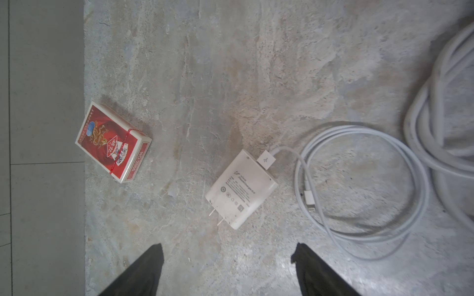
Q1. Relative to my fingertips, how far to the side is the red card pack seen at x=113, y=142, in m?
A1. Left: 0.139m.

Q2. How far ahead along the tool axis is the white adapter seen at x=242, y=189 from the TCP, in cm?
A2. ~6.1cm.

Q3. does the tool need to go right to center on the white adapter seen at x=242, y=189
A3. Yes.

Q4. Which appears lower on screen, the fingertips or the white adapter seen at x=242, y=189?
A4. The fingertips.

